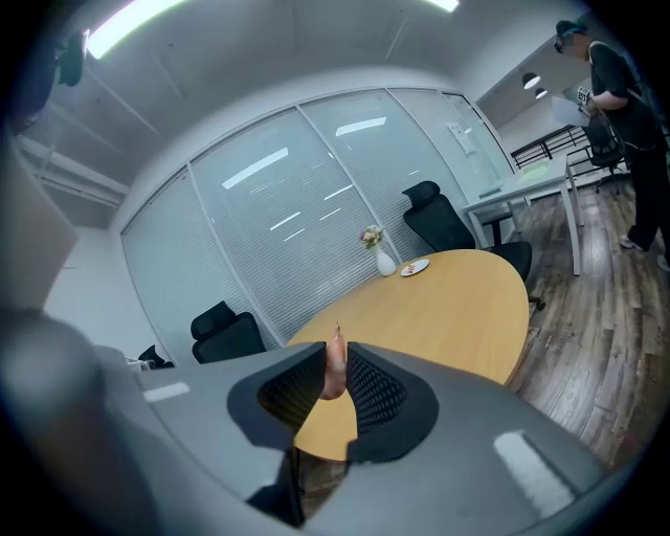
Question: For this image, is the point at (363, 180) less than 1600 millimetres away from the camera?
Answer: yes

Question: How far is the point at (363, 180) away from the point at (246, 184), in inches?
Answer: I get 36.5 inches.

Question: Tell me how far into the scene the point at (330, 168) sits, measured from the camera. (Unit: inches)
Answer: It's 44.7 inches away.

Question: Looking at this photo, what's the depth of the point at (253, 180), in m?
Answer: It's roughly 1.061 metres from the lens.

